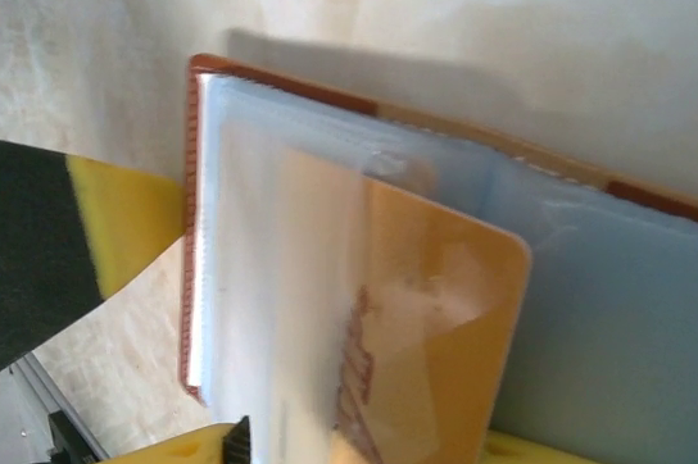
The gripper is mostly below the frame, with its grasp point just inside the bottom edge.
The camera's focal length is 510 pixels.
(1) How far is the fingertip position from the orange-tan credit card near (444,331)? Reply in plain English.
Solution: The orange-tan credit card near (444,331) lies roughly 33mm from the fingertips.
